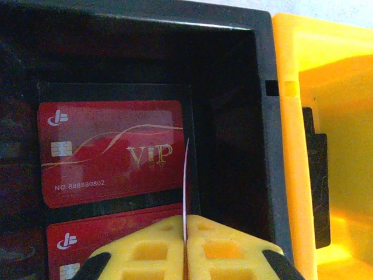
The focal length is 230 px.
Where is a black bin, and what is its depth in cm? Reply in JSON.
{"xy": [265, 146], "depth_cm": 9.6}
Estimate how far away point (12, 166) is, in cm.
9.7
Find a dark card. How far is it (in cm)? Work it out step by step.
Position in the image: (315, 176)
Opposite edges: (315, 133), (326, 246)
Apparent span = sqrt((326 - 315)^2 + (246 - 133)^2) = 114 px
Real span: about 9.8 cm
Distance from the camera = focal length * real span / apparent span = 230 * 9.8 / 114 = 19.8 cm
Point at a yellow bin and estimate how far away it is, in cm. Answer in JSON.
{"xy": [288, 146], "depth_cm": 9.8}
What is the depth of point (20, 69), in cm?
10.9
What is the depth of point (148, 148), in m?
0.148
